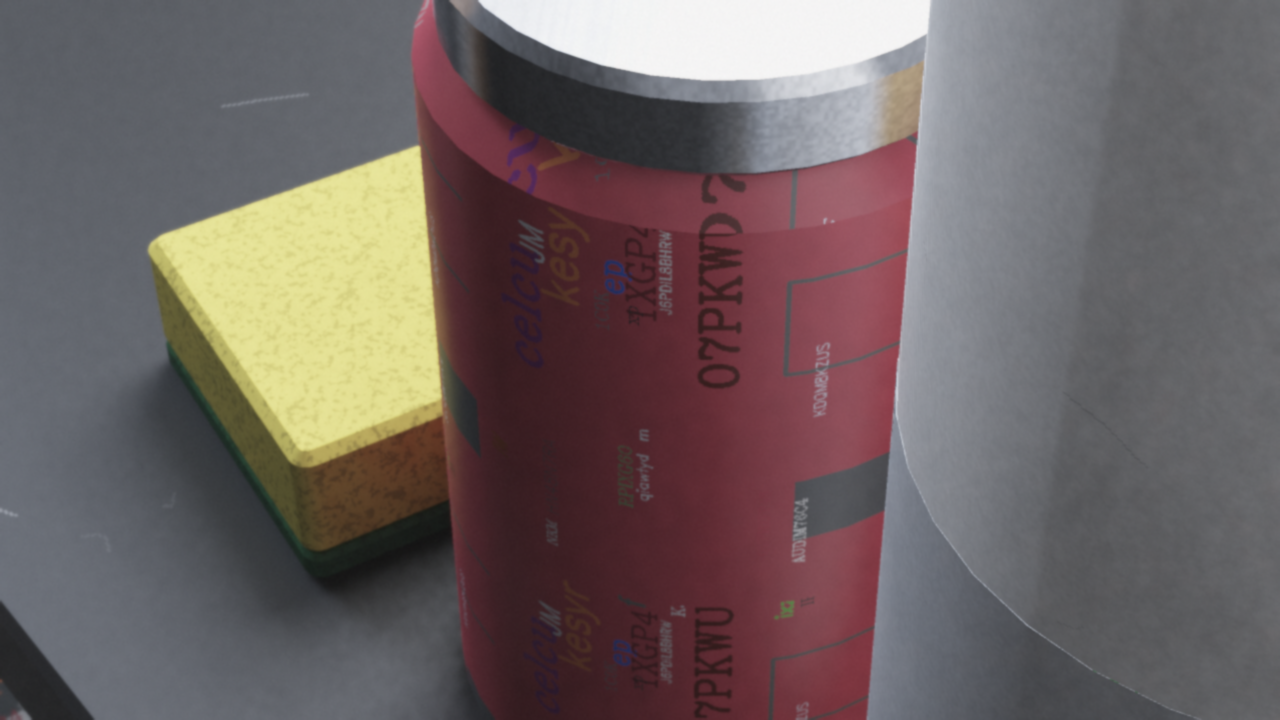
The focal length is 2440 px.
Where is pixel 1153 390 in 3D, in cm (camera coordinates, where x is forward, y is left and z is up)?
(19.8, -4.2, -0.2)

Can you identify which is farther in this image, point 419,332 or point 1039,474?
point 419,332

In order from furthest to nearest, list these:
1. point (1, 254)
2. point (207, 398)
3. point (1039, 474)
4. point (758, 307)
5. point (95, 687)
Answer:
point (1, 254)
point (207, 398)
point (95, 687)
point (758, 307)
point (1039, 474)

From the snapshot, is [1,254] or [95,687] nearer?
[95,687]

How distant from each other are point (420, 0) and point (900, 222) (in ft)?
0.93

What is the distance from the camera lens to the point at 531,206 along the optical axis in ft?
1.04

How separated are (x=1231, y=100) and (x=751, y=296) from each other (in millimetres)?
142

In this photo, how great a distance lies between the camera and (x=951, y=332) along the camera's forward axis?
0.22 meters

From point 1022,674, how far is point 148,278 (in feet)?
1.02

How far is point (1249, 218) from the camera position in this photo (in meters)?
0.18

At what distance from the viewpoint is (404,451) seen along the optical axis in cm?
43.2

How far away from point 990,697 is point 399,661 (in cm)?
20.6

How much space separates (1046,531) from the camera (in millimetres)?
217

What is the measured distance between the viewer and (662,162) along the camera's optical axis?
1.007 ft

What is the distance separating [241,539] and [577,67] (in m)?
0.17

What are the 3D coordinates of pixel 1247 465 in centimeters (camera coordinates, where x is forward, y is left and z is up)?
(19.7, -4.9, -0.9)

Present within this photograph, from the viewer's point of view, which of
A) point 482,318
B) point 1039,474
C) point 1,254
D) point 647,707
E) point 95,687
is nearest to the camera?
point 1039,474

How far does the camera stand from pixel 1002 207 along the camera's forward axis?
204 millimetres

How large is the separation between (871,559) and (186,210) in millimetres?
217

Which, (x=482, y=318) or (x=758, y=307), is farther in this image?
(x=482, y=318)

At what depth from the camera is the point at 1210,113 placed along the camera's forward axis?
179 mm

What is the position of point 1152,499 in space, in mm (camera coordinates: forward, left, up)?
(205, -43, -12)

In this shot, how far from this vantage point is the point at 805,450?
0.34m
